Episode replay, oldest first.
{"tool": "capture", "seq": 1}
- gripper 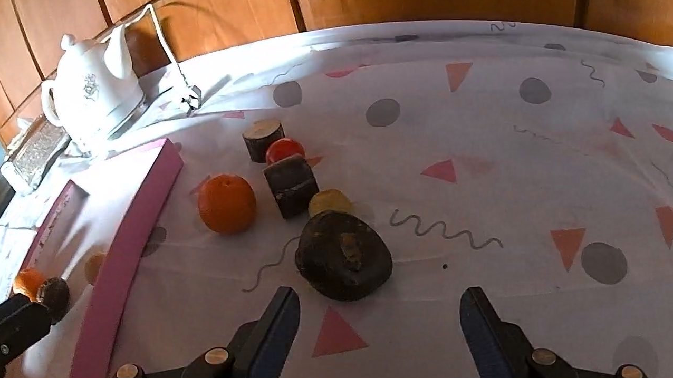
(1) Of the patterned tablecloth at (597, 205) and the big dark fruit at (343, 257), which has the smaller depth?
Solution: the big dark fruit
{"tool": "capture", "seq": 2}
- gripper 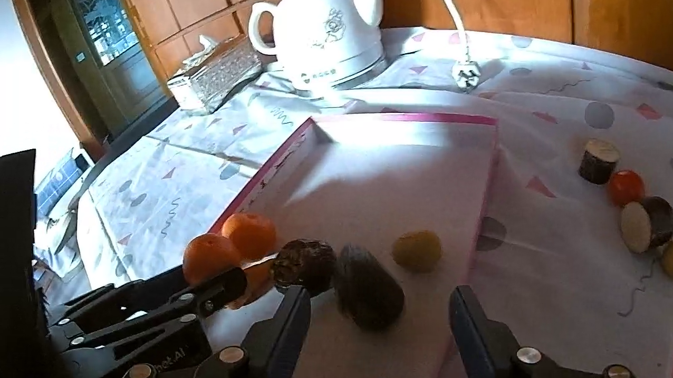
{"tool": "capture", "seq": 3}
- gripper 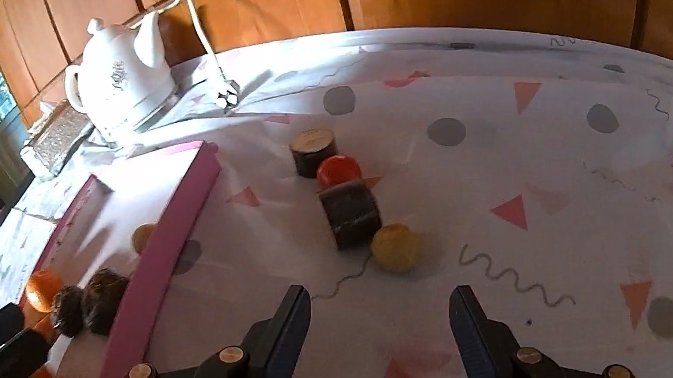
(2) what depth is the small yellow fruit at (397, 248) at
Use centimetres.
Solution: 16.1 cm
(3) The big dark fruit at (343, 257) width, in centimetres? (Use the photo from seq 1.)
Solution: 4.7 cm
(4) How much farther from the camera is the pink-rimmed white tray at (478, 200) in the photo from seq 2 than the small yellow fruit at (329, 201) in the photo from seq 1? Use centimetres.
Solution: 4.2 cm
